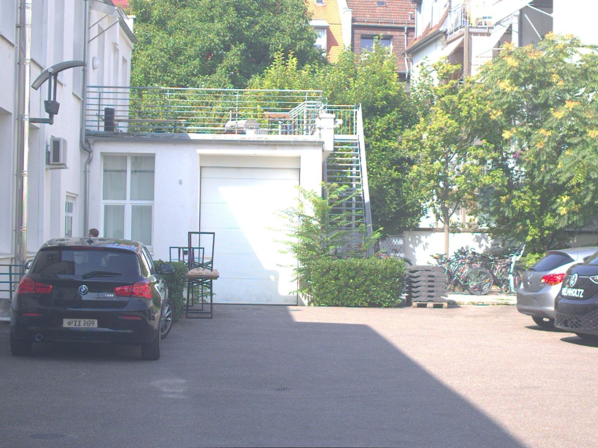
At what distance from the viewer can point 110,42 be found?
35.5 meters

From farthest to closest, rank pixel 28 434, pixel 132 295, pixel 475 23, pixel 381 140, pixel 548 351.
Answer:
pixel 475 23 → pixel 381 140 → pixel 548 351 → pixel 132 295 → pixel 28 434

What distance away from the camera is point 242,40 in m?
61.3

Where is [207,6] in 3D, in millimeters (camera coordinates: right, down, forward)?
(-4449, -10517, 62052)

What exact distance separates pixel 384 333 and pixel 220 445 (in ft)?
35.9

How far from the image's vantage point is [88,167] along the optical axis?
97.6ft

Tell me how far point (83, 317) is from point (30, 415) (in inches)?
171

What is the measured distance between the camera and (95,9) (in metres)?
30.4

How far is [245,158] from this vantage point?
31369 mm

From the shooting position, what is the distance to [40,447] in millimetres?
8788

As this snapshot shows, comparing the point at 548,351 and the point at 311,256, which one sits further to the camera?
the point at 311,256

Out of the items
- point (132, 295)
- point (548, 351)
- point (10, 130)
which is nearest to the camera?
point (132, 295)

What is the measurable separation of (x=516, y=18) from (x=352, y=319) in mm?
34364

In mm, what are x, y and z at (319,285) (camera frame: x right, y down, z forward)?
(497, 1457, 30592)

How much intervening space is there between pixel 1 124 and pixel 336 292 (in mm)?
11077

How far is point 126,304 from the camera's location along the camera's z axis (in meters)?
14.7

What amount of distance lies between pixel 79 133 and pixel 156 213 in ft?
12.6

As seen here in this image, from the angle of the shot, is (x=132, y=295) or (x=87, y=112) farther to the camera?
(x=87, y=112)

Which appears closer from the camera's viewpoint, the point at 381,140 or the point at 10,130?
the point at 10,130

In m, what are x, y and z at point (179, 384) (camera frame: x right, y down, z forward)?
(-1.23, 1.65, 13.22)

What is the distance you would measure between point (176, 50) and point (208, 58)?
1858 millimetres

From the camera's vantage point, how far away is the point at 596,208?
3700 centimetres

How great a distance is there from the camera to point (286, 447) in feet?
29.9
